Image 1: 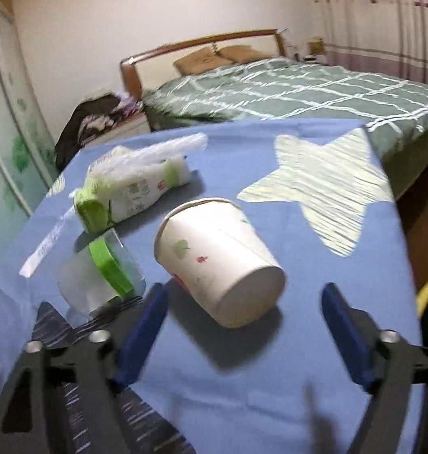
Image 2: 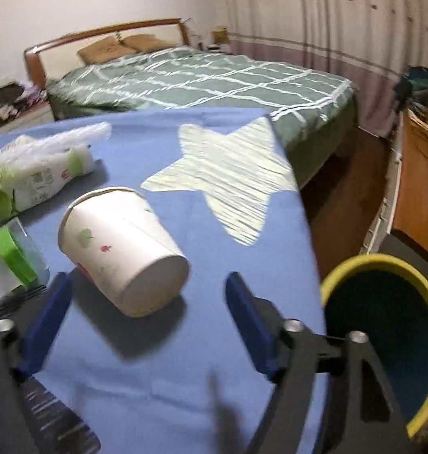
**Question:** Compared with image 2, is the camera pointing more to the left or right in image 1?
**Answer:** left

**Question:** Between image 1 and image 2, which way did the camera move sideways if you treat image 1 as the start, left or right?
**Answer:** right

